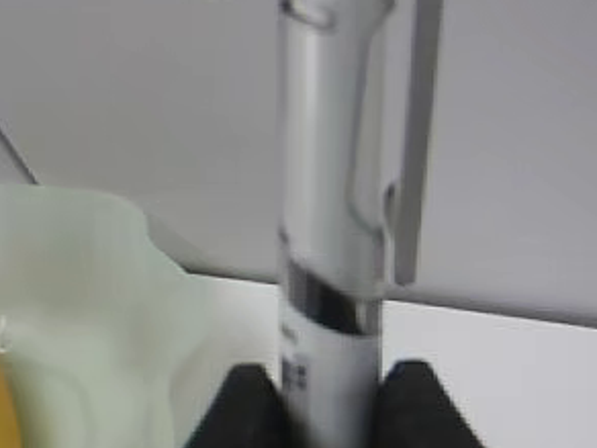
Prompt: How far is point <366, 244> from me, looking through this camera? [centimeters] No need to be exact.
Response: 10 centimeters

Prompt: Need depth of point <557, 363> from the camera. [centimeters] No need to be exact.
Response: 38 centimeters

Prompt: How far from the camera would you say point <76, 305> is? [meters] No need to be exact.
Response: 0.46 meters

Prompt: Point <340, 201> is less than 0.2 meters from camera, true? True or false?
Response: true

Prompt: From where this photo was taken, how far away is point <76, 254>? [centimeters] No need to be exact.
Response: 45 centimeters

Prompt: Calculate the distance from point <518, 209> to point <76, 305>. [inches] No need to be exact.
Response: 8 inches

